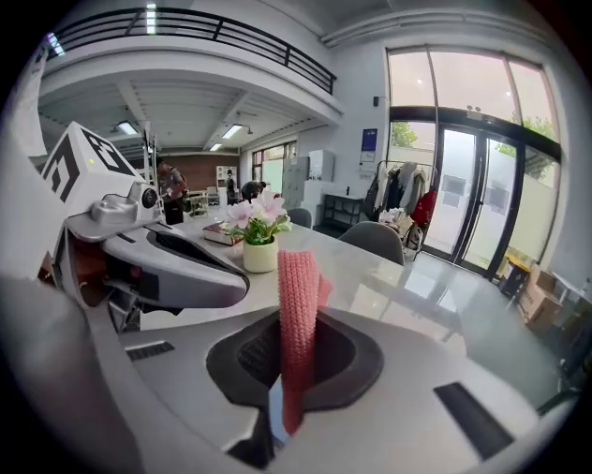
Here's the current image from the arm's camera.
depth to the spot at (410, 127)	6 ft
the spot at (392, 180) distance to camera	7 ft
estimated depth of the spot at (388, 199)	7 ft
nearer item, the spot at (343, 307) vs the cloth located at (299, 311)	the cloth located at (299, 311)
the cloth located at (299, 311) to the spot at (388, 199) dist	9 ft
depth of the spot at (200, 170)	16 ft
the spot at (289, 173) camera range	12 ft
